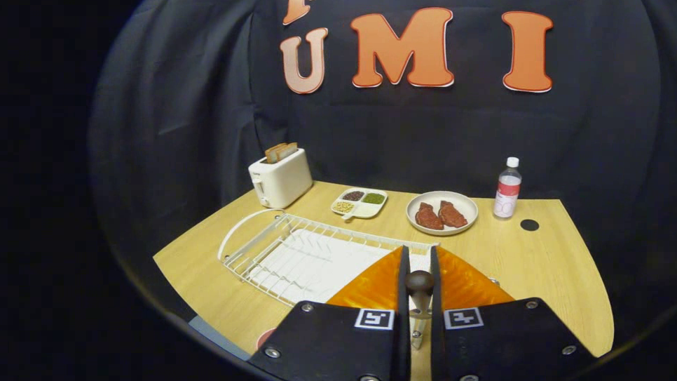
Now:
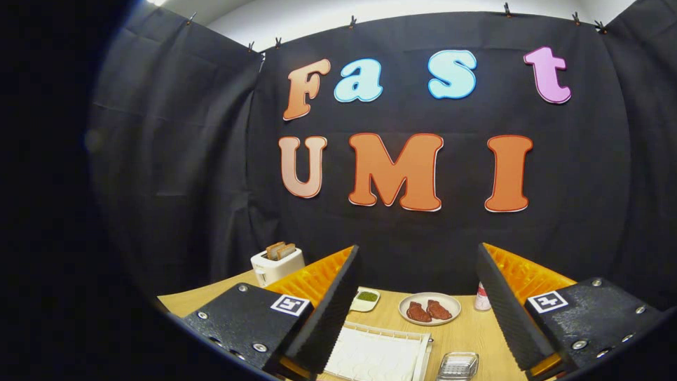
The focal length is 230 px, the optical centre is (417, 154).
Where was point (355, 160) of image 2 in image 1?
[358, 41]
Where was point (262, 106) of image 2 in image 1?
[262, 23]
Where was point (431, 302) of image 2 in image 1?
[444, 204]
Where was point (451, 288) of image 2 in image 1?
[469, 188]
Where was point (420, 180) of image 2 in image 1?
[429, 53]
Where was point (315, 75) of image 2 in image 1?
out of view
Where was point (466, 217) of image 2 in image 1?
[482, 96]
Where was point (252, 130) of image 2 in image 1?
[254, 45]
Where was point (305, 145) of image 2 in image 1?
[306, 40]
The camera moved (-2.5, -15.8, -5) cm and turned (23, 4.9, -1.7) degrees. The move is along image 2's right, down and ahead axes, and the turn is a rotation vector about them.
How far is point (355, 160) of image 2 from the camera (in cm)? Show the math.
Match in image 1: (358, 41)
Lens distortion: too large to triangulate
Depth ≈ 82.6 cm
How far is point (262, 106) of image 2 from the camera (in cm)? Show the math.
Match in image 1: (262, 23)
Lens distortion: too large to triangulate
Depth ≈ 95.7 cm
